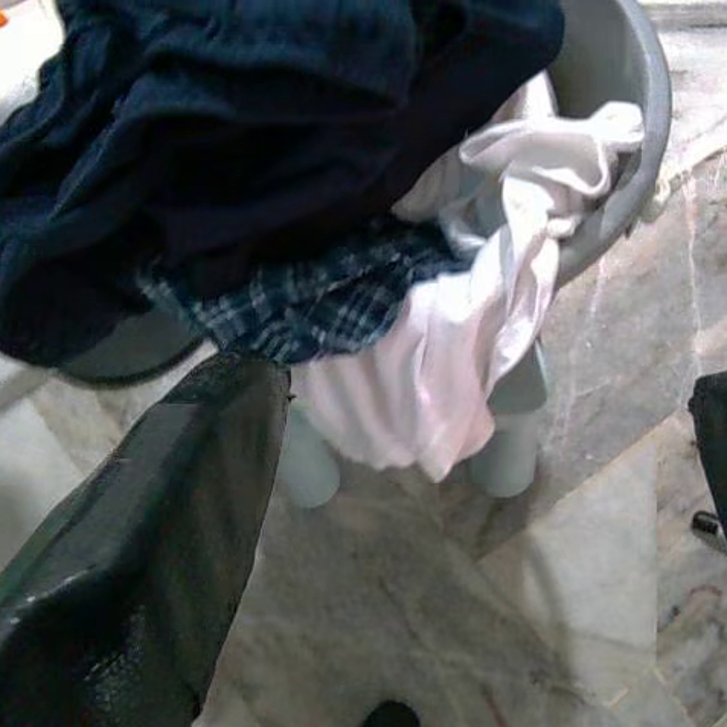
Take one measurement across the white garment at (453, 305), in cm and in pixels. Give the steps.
Actual size ≈ 20.6 cm
Edges: (355, 459), (572, 120)
Apparent size = √((572 - 355)² + (459 - 120)²) = 403 px
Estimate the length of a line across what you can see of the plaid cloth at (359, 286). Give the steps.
Actual size ≈ 13.2 cm
Edges: (183, 321), (466, 265)
Apparent size = √((466 - 183)² + (321 - 265)²) = 288 px
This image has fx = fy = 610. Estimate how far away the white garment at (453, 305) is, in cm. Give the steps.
Depth = focal length · actual size / apparent size = 610 · 20.6 / 403 = 31.2 cm
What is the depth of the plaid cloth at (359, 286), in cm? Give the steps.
Depth = focal length · actual size / apparent size = 610 · 13.2 / 288 = 28.0 cm
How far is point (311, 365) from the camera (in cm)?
28.2
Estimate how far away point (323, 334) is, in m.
0.27
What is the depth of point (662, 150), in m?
0.32
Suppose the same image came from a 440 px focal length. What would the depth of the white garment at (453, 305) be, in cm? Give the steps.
Depth = focal length · actual size / apparent size = 440 · 20.6 / 403 = 22.5 cm
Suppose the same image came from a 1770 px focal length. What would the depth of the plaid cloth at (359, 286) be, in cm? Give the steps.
Depth = focal length · actual size / apparent size = 1770 · 13.2 / 288 = 81.1 cm
